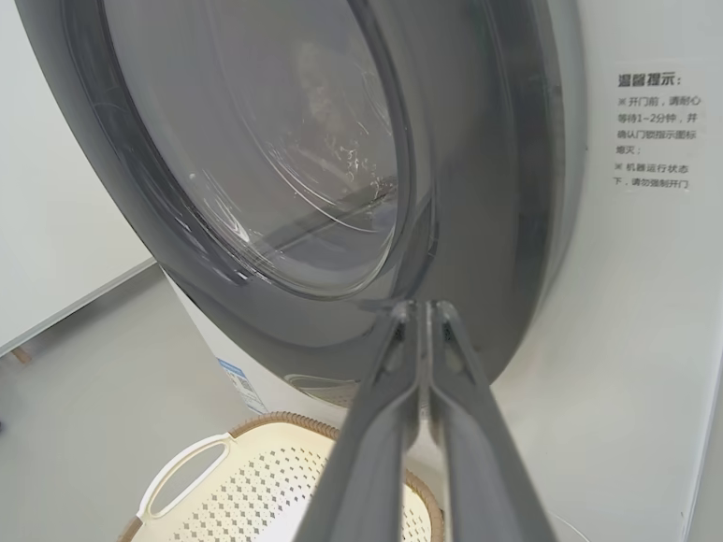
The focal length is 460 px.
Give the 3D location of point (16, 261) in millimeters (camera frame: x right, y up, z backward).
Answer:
(-825, 22, -1158)

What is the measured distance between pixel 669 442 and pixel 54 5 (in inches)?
21.76

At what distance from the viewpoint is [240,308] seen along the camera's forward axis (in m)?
0.445

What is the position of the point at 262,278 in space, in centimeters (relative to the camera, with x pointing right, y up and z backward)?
(-9.0, -0.7, -42.7)

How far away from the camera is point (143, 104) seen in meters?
0.434

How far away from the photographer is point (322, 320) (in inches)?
14.76

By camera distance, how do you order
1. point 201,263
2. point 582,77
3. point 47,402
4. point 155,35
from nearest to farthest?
point 582,77, point 155,35, point 201,263, point 47,402

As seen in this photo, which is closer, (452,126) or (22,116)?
(452,126)

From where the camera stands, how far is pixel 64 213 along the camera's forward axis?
1.199 meters

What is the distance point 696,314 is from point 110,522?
753 mm

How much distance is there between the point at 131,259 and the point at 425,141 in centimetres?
127.5

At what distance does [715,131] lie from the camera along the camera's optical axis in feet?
0.538

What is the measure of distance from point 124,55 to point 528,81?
14.55 inches

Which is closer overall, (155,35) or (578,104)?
(578,104)

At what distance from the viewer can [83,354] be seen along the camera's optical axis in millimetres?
1095

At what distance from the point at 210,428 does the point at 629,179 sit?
728 mm

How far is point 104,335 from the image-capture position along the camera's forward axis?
1.146 metres

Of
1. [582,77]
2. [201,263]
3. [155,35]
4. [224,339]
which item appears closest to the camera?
[582,77]

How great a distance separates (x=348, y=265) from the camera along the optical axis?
1.187 ft

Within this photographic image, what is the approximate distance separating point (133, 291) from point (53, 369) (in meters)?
0.309

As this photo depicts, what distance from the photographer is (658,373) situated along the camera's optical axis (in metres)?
0.231

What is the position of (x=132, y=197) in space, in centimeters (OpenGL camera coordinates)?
(-22.5, 7.2, -47.7)

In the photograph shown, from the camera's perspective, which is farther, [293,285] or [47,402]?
[47,402]
